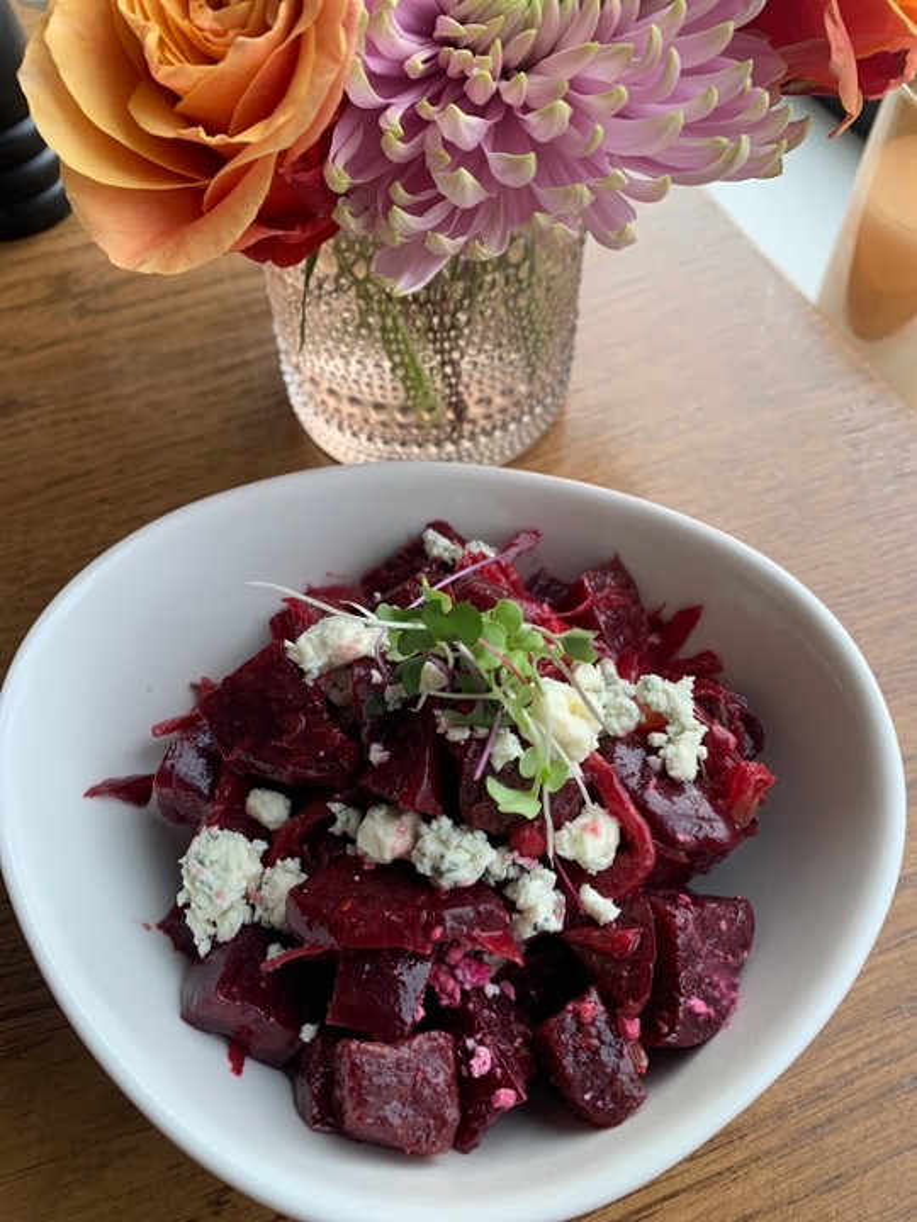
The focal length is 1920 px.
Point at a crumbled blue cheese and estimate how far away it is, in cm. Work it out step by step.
Pixel: (219, 885)
Edge pixels: (202, 956), (230, 832)
Span in the image = √((230 − 202)² + (956 − 832)²) = 127 px
Real span ≈ 2.5 cm
Distance = focal length × real span ÷ span in the image = 1920 × 2.5 ÷ 127 = 37.8 cm
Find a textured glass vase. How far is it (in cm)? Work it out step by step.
Pixel: (428, 353)
Edge pixels: (282, 360), (571, 343)
Span in the image = √((571 − 282)² + (360 − 343)²) = 289 px
Real span ≈ 7.0 cm
Distance = focal length × real span ÷ span in the image = 1920 × 7.0 ÷ 289 = 46.5 cm
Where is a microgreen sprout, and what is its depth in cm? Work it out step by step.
Pixel: (481, 679)
Edge pixels: (253, 584), (579, 771)
Span in the image = √((579 − 253)² + (771 − 584)²) = 376 px
Real span ≈ 7.4 cm
Distance = focal length × real span ÷ span in the image = 1920 × 7.4 ÷ 376 = 37.8 cm
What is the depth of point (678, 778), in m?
0.39
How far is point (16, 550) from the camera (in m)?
0.49
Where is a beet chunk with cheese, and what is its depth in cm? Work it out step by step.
Pixel: (394, 910)
Edge pixels: (287, 900), (508, 922)
Span in the image = √((508 − 287)² + (922 − 900)²) = 222 px
Real span ≈ 4.2 cm
Distance = focal length × real span ÷ span in the image = 1920 × 4.2 ÷ 222 = 36.3 cm
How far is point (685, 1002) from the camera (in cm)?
37.2
